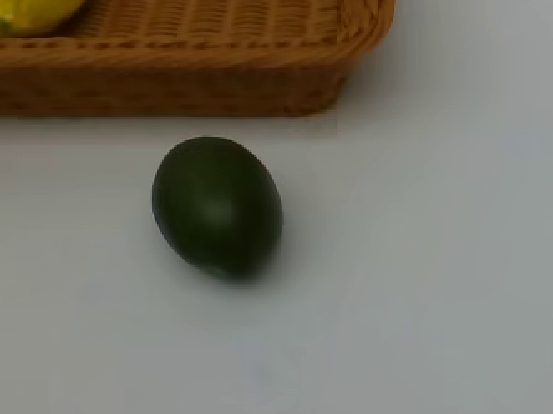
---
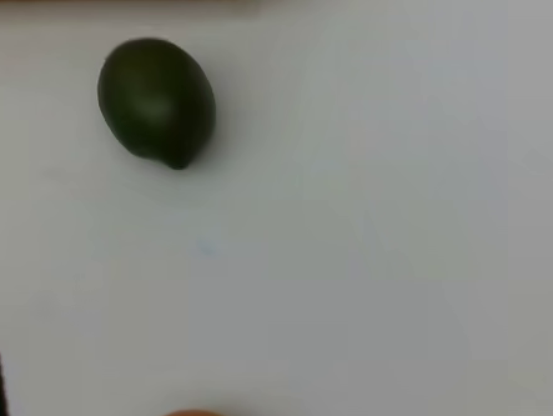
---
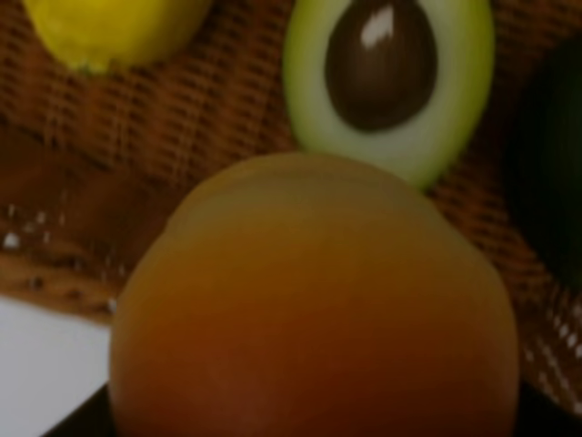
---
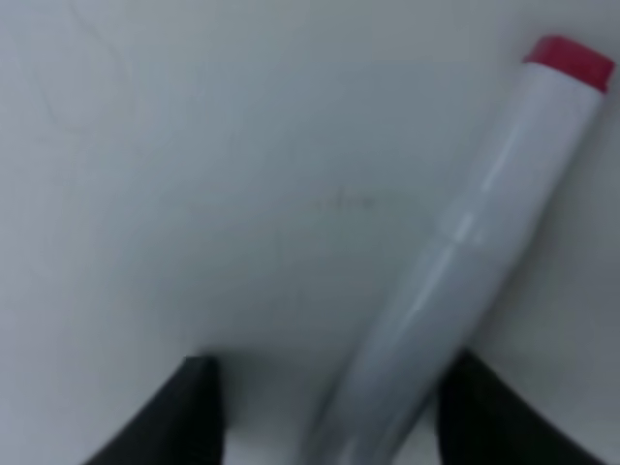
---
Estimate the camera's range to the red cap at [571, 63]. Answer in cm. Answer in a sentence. The red cap at [571, 63] has a depth from the camera of 10.3 centimeters.
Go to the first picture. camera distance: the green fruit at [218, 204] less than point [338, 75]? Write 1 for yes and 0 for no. 1
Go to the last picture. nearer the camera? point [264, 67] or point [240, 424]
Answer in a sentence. Of point [264, 67] and point [240, 424], the shallower in depth is point [264, 67].
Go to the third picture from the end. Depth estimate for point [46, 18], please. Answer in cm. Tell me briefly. The camera's distance to point [46, 18] comes out to 48.1 centimeters.
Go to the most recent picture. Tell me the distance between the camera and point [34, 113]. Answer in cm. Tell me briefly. From the lens, point [34, 113] is about 10.6 centimeters away.
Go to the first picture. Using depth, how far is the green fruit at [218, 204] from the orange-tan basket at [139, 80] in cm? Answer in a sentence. A straight line from the green fruit at [218, 204] to the orange-tan basket at [139, 80] would be 12.5 centimeters long.
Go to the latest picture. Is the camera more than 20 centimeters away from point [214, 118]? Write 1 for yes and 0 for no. 0
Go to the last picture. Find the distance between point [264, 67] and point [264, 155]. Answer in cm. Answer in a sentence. In the real scene, point [264, 67] and point [264, 155] are separated by 1.6 centimeters, point to point.
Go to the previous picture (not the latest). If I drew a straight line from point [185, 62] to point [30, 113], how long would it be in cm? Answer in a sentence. Measured in 3D, the distance from point [185, 62] to point [30, 113] is 6.4 centimeters.
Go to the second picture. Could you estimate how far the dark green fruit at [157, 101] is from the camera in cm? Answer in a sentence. From where the picture was taken, the dark green fruit at [157, 101] is about 38.6 centimeters away.
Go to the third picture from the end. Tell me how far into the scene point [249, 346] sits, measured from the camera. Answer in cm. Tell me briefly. Point [249, 346] sits 38.6 centimeters from the camera.
